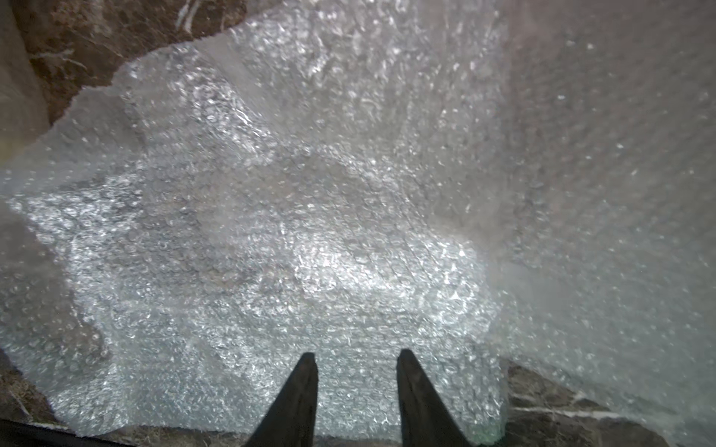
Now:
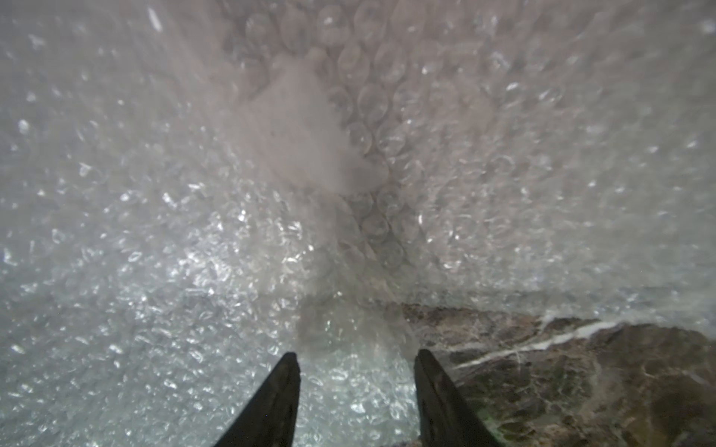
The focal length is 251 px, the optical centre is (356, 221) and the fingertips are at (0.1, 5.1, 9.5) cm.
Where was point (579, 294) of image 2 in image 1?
[601, 388]
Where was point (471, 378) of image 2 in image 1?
[519, 419]
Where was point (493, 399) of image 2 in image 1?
[529, 439]
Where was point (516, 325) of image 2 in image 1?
[558, 395]
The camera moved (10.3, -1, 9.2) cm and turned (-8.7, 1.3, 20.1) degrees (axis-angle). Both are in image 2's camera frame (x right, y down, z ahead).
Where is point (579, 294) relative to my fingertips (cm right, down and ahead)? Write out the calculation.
Match in image 1: (601, 388)
Lens distortion: small, but non-square pixels can throw off triangulation
Estimated depth ≈ 9.8 cm
Right of the camera ≈ 8.8 cm
Down from the camera ≈ 2.7 cm
From the fingertips = (right, down, depth) − fingertips = (8.8, 2.7, 9.8) − (0.1, 5.1, 9.5) = (8.7, -2.4, 0.3) cm
Between the fingers? no
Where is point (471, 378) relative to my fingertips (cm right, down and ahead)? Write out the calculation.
Match in image 1: (519, 419)
Lens distortion: small, but non-square pixels can throw off triangulation
Estimated depth ≈ 12.1 cm
Right of the camera ≈ 5.5 cm
Down from the camera ≈ 7.0 cm
From the fingertips = (right, down, depth) − fingertips = (5.5, 7.0, 12.1) − (0.1, 5.1, 9.5) = (5.4, 1.9, 2.6) cm
Between the fingers? no
